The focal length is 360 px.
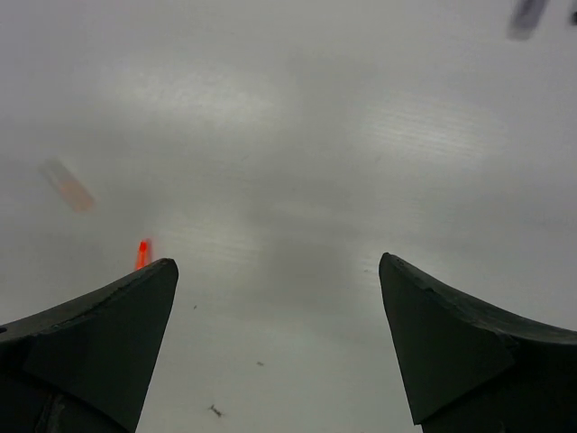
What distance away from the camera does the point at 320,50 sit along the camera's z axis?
0.22 metres

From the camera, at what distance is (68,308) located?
0.09 meters

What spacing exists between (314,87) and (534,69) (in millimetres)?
135

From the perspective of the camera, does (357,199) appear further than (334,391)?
No

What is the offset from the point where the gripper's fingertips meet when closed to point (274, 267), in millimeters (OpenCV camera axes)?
(-6, 15, 104)

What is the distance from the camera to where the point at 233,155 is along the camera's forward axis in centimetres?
23.8

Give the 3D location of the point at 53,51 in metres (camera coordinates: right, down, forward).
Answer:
(-0.155, -0.109, 0.230)

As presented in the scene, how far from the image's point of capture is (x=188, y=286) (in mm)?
260

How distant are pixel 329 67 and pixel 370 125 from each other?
0.147 ft

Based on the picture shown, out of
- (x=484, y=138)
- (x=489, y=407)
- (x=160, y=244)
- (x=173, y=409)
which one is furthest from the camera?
(x=173, y=409)

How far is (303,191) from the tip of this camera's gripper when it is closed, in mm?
100

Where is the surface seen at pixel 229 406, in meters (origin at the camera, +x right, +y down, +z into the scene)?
(-0.048, 0.148, 0.280)

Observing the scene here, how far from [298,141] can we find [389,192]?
69 mm

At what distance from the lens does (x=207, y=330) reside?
267mm

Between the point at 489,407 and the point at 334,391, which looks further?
the point at 334,391

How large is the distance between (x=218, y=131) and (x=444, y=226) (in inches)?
6.47

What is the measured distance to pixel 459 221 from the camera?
239 millimetres

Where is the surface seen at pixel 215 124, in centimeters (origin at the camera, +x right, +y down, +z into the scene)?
(-4.9, -6.2, 23.4)

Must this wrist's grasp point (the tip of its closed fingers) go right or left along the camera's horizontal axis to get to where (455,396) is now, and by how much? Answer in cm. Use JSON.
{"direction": "right", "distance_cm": 4.4}

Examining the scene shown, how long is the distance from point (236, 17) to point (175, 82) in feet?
0.18

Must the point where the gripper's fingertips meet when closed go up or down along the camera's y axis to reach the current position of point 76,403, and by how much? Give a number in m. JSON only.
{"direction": "down", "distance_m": 0.023}

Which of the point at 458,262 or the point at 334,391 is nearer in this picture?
the point at 458,262

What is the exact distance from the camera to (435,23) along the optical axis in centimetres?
21.4

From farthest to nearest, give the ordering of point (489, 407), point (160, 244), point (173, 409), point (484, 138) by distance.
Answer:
point (173, 409) → point (160, 244) → point (484, 138) → point (489, 407)

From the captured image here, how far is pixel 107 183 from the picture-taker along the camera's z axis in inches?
9.72

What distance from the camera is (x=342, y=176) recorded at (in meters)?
0.24

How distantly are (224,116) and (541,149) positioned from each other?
8.07 inches
